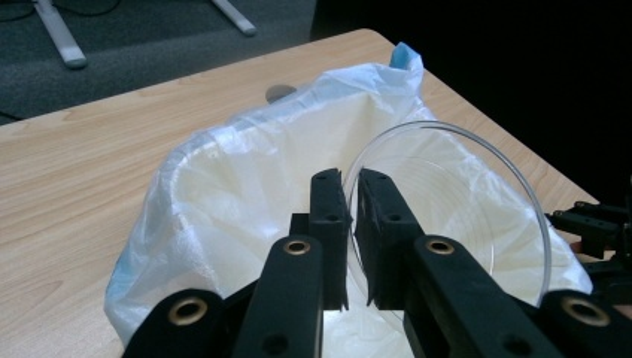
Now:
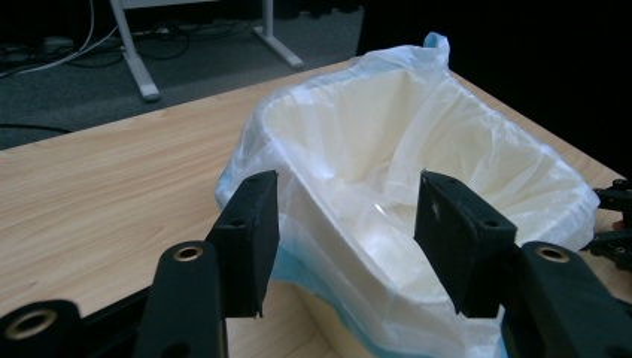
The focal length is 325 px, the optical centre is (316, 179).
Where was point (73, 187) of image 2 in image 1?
out of view
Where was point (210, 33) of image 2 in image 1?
out of view
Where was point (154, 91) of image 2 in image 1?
[78, 56]
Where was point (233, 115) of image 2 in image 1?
[160, 118]
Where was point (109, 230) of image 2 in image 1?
out of view
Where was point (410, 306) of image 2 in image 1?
out of view
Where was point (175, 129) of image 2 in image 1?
[82, 138]
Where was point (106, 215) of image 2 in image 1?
out of view
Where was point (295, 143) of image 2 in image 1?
[226, 200]
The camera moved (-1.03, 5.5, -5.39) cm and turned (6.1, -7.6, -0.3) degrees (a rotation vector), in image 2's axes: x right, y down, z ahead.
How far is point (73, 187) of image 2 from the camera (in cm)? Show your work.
Same point in image 1: out of view, so can't triangulate
Depth: about 31.9 cm
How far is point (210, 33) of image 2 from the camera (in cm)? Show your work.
Same point in image 1: out of view, so can't triangulate
Depth: about 189.2 cm
